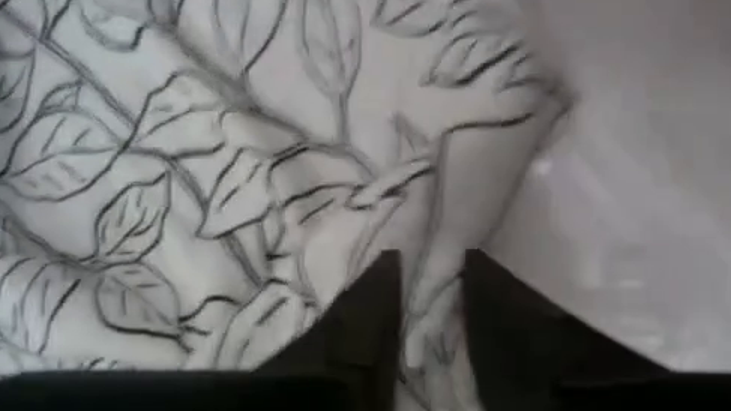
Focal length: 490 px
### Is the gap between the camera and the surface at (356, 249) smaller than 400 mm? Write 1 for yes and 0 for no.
1

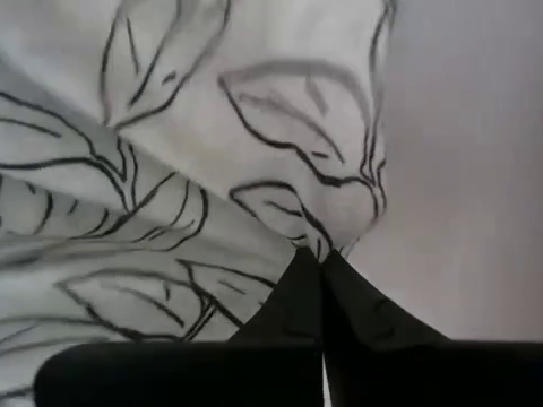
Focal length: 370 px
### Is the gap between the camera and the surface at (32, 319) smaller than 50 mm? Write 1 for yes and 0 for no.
0

